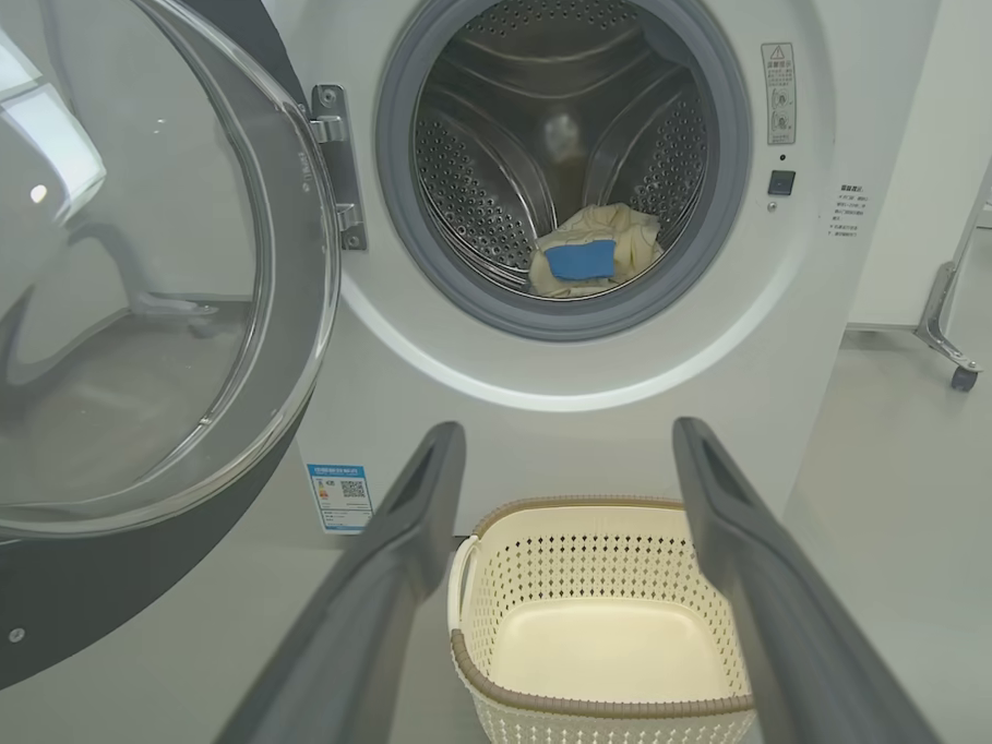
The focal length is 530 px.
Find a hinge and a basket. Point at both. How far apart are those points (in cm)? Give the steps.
Hinge: at (327, 120), depth ≈ 42.8 cm
Basket: at (589, 620), depth ≈ 58.8 cm
Difference in the image plane ≈ 52.9 cm
Depth difference = 58.8 - 42.8 = 16.0 cm
Total distance = √(difference in the image plane² + depth difference²) = √(52.9² + 16.0²) = 55.3 cm
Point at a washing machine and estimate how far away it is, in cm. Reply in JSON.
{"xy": [222, 194], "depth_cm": 31.8}
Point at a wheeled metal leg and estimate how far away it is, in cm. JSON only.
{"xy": [930, 325], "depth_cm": 121.3}
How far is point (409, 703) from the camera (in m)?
0.492
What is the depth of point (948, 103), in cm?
97.1
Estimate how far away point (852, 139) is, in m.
0.436
